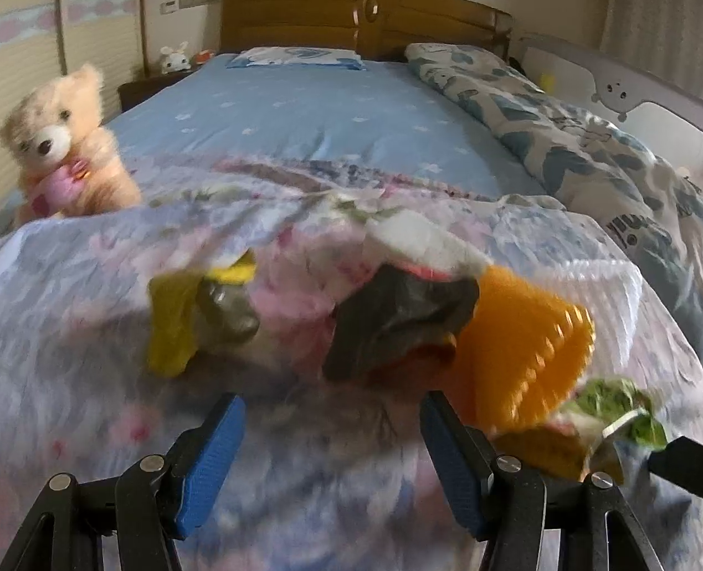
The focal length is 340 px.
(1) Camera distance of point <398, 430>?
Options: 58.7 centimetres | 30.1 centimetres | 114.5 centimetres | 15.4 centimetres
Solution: 15.4 centimetres
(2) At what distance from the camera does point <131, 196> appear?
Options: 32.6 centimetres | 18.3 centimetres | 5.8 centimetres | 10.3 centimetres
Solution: 32.6 centimetres
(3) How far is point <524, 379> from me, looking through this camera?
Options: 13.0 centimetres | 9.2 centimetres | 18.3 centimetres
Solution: 13.0 centimetres
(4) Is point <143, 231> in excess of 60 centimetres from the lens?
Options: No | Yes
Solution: No
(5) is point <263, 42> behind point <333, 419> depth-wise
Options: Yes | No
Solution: Yes
